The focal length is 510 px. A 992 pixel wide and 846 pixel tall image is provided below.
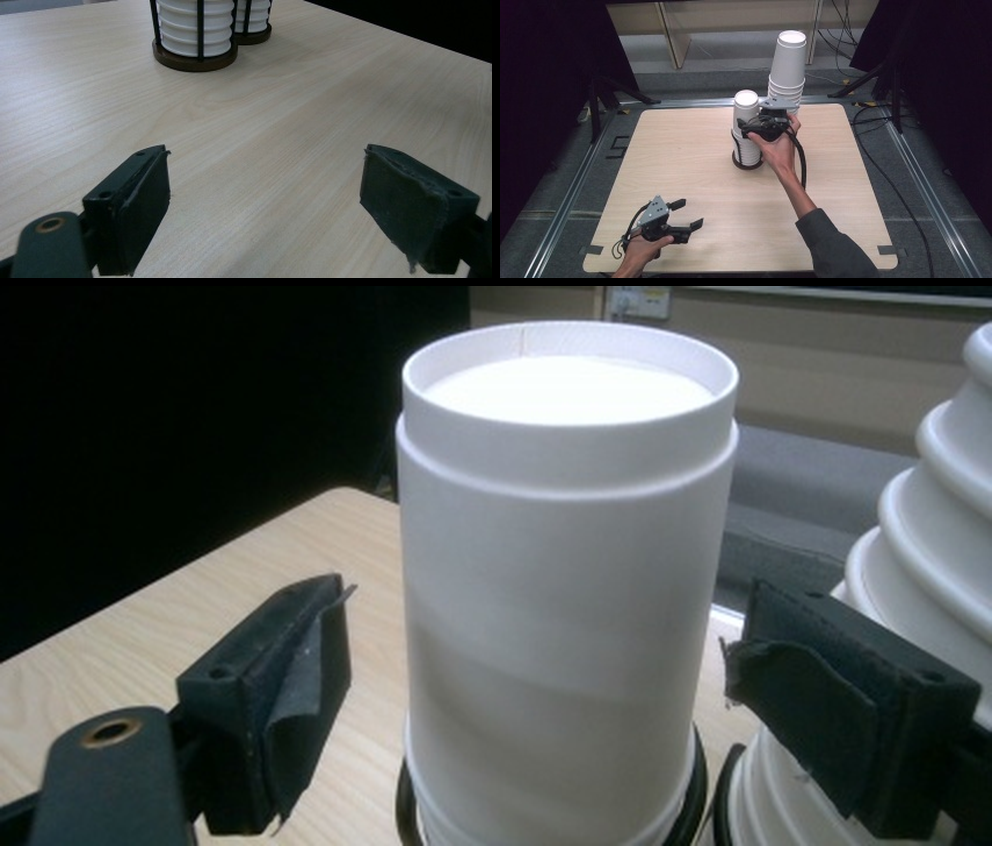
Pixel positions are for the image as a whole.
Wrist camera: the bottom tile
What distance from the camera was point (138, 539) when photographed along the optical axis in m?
0.752

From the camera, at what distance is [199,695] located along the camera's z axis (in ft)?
0.211

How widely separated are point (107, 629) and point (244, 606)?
11.0cm

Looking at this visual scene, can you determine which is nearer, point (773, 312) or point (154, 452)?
point (154, 452)

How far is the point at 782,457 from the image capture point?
1236 millimetres

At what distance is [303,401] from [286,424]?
0.176ft

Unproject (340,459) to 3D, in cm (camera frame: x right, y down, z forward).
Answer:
(-31.2, -21.4, 102.5)

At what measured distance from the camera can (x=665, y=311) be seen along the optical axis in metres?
1.407

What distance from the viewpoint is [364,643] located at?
0.402m

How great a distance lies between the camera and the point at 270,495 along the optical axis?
91.4 centimetres

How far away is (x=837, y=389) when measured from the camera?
128.8 centimetres

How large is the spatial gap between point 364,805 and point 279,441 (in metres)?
0.766

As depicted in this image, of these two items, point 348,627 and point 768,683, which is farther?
point 348,627

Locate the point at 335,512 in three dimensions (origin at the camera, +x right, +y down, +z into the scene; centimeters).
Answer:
(-17.6, -5.8, 56.2)

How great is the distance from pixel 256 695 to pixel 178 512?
0.867m

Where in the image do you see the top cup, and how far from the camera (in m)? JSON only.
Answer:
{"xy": [568, 552], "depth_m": 0.096}

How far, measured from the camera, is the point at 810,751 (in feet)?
0.252
